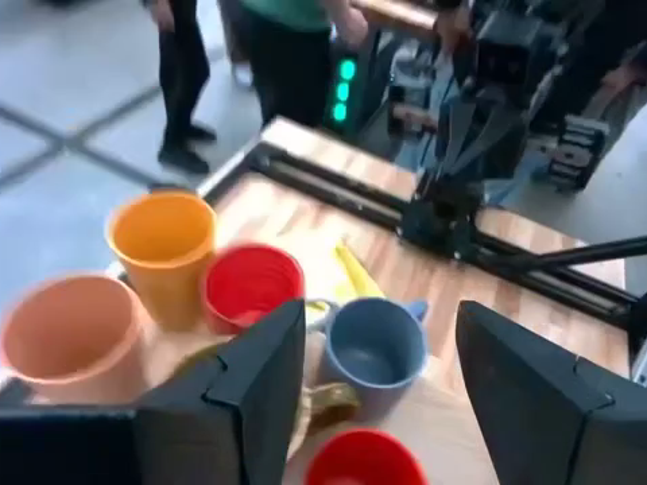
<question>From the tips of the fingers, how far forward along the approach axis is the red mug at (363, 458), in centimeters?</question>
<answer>16.1</answer>
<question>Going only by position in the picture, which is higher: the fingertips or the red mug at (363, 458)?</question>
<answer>the fingertips</answer>
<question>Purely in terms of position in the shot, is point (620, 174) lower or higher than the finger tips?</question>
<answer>higher</answer>
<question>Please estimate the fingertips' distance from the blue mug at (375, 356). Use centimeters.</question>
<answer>32.4</answer>
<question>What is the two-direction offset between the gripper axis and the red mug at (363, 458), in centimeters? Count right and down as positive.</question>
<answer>(-0.1, 21.1)</answer>
